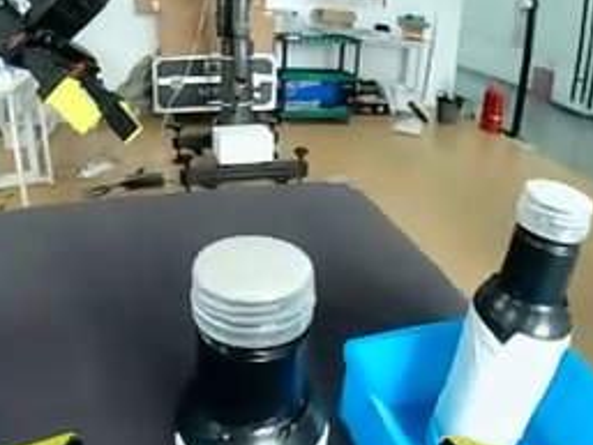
I'm curious how wide the cap at pixel <250, 277> is. I need it in mm.
=> About 37 mm.
Give me the range from the camera to the bottle at pixel <250, 425>. I need it in mm.
=> About 169 mm.
Quick one: depth of the cap at pixel <250, 277>, in mm?
=> About 150 mm.
